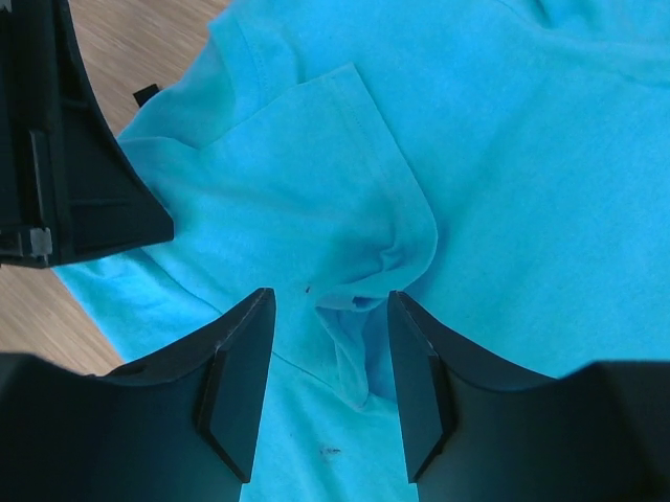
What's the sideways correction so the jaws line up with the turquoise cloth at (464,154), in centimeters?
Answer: right: 6.6
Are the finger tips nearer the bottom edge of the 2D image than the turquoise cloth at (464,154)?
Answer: yes
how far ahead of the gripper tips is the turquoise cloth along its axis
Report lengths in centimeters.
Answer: 8.6
